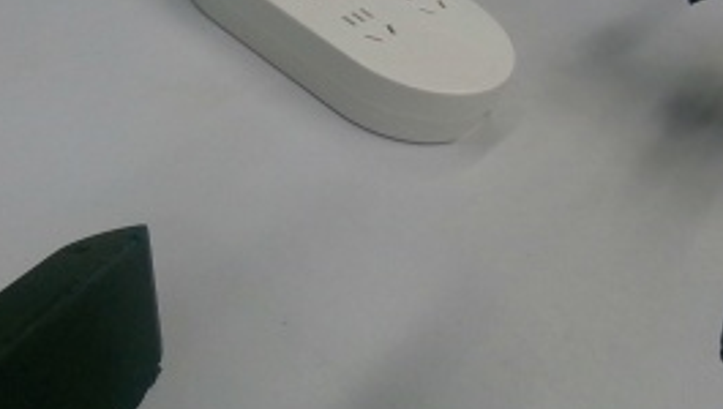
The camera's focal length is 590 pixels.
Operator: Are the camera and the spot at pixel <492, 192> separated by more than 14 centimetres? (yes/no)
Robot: Yes.
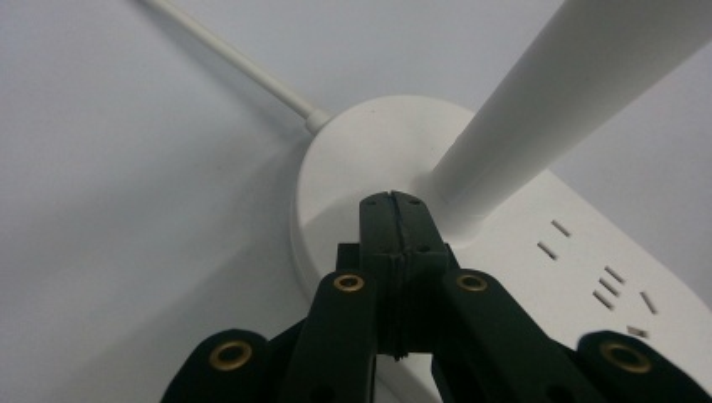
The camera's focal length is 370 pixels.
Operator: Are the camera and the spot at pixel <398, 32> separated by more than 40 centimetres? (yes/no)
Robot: No.
